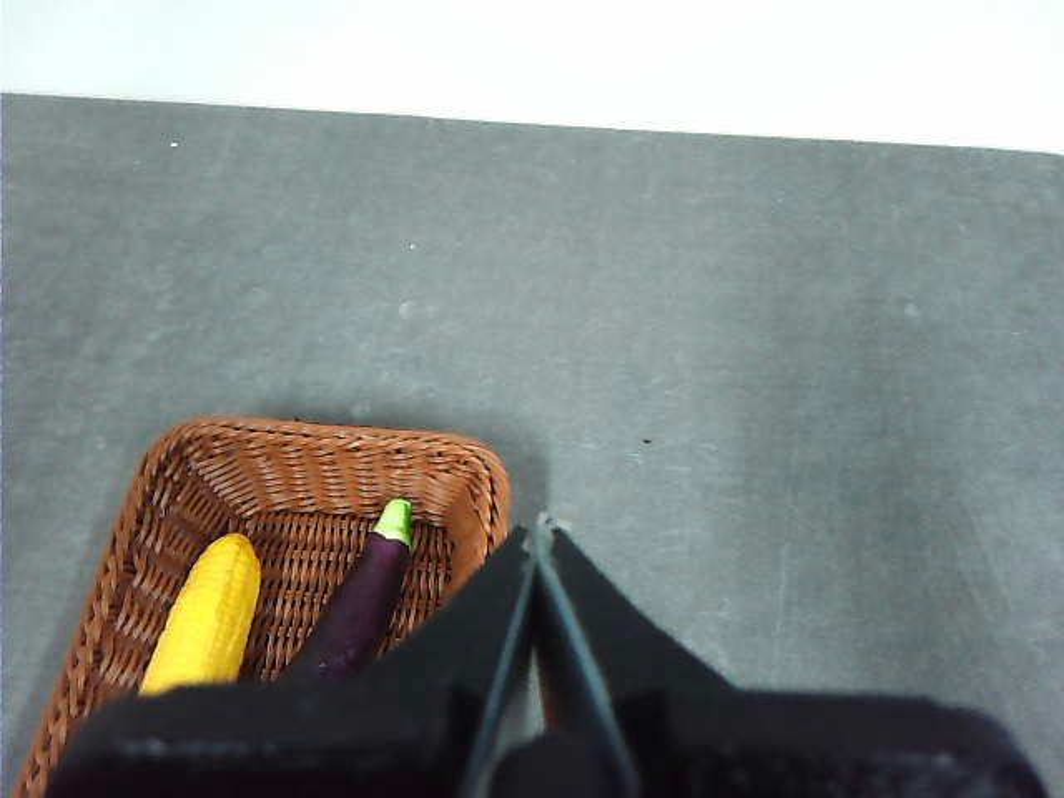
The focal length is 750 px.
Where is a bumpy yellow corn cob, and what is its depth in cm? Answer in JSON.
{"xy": [208, 622], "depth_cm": 36.1}
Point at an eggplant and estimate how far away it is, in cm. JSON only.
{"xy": [344, 639], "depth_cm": 36.5}
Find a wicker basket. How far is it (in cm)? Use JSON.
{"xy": [296, 486], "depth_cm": 41.7}
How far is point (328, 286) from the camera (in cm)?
52.6
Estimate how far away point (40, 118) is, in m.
0.596
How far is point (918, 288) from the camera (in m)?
0.543
